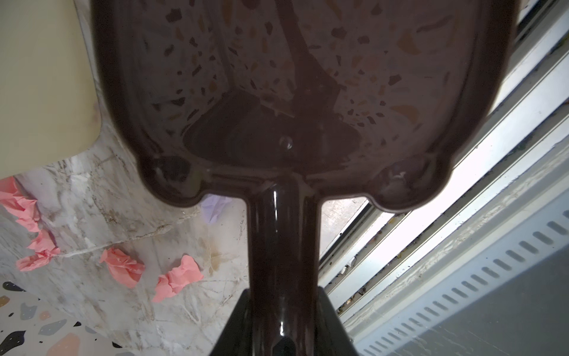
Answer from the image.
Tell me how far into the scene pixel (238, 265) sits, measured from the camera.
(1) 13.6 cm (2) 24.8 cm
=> 2
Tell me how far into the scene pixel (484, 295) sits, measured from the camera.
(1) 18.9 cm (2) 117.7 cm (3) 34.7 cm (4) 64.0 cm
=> 1
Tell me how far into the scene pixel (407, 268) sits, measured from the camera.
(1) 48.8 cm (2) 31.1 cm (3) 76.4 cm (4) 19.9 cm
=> 4
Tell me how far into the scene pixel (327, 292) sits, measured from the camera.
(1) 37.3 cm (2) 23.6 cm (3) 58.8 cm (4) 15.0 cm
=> 2
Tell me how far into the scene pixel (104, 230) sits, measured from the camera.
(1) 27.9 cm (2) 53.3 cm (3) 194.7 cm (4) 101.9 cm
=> 1
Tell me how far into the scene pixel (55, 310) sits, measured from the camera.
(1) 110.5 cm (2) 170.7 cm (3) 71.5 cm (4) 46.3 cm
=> 4
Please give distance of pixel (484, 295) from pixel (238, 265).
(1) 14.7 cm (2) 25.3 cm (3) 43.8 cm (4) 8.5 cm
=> 2
